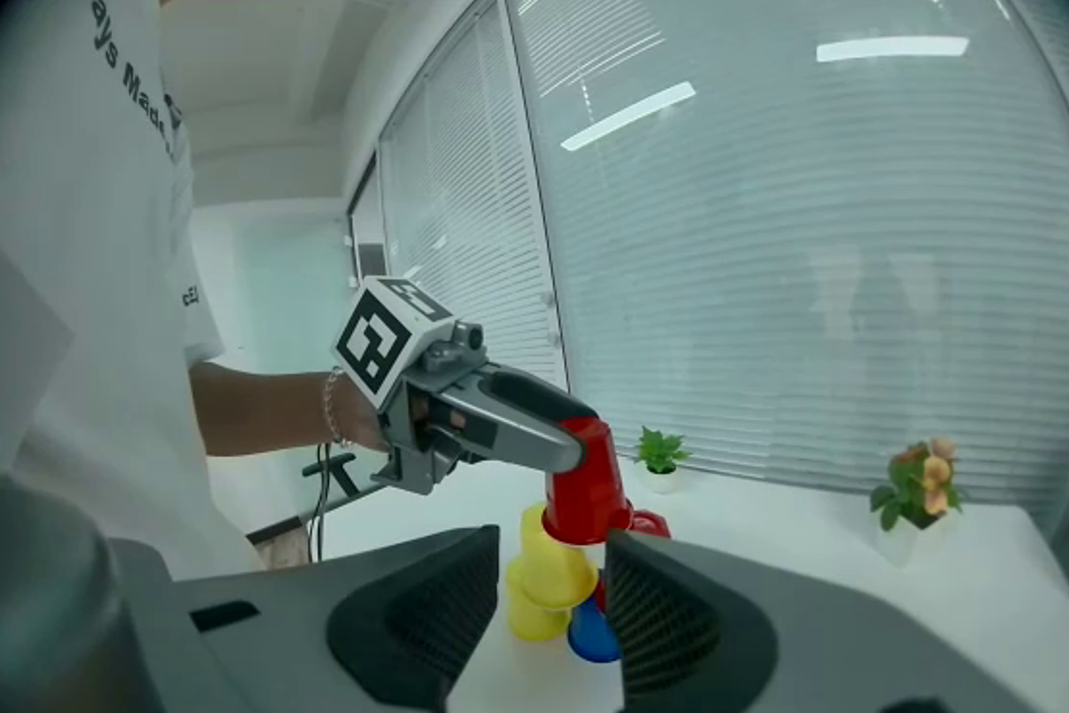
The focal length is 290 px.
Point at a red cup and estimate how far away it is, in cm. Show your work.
Location: (582, 478)
Edge pixels: (549, 481), (621, 481)
Size in pixels = 621 − 549 = 72 px
Physical size ≈ 4.7 cm
Distance = focal length × physical size ÷ size in pixels = 290 × 4.7 ÷ 72 = 18.9 cm
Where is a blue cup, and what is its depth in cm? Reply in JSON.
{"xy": [590, 634], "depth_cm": 21.7}
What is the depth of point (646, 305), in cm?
53.1
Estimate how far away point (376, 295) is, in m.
0.16
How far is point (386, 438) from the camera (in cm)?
18.7
